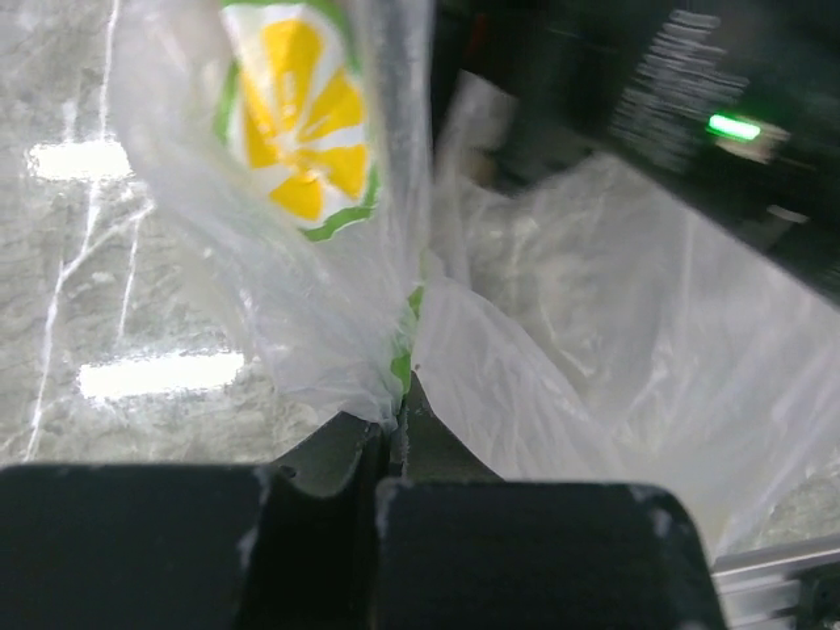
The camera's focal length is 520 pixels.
[INFO] fingertips to the plastic bag at (689, 379): 240 mm.
